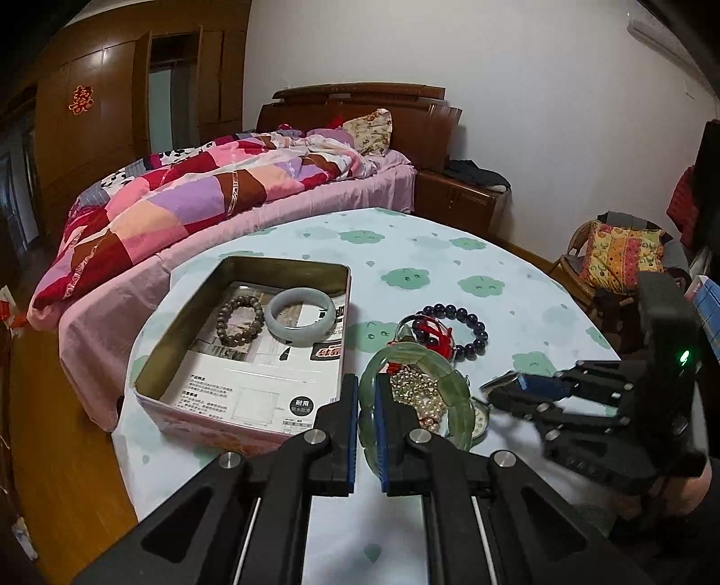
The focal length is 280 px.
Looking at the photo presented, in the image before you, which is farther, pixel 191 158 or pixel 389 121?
pixel 389 121

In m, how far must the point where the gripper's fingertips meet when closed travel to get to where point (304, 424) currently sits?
0.09

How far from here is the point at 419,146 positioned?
5.061 ft

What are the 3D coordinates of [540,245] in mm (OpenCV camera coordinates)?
(1239, -456, 1612)

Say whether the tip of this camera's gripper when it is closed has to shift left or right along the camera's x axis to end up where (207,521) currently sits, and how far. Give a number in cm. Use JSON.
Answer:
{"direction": "left", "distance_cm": 3.5}

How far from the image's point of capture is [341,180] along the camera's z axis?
1257 mm

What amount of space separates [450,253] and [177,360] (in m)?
0.39

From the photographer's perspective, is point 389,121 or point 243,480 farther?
point 389,121

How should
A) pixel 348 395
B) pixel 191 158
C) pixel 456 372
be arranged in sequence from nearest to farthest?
pixel 348 395 < pixel 456 372 < pixel 191 158

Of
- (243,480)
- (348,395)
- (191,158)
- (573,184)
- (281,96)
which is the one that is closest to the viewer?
(243,480)

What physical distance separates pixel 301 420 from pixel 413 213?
66.42 inches

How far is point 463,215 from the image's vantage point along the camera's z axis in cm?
149.2

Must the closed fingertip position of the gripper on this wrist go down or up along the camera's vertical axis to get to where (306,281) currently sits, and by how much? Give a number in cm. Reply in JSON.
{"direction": "up", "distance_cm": 6.7}

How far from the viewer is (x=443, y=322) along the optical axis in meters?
0.30

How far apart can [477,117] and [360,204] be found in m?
1.12

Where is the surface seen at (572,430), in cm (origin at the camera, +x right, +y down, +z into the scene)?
(12.3, 7.1, 11.7)

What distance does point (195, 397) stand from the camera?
189 mm

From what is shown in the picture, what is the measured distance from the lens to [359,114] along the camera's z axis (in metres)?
1.65

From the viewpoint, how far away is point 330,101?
178.5cm

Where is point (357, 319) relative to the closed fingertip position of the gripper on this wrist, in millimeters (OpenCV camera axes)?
(-6, -25, 163)

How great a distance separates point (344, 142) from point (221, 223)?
1.06 meters

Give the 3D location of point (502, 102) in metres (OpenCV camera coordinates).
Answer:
(0.903, -1.348, 1.247)

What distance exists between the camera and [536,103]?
3.663 ft

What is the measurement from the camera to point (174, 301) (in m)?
0.28

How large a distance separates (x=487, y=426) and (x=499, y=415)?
19 mm

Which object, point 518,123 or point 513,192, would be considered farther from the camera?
point 513,192

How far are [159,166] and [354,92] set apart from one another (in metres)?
1.52
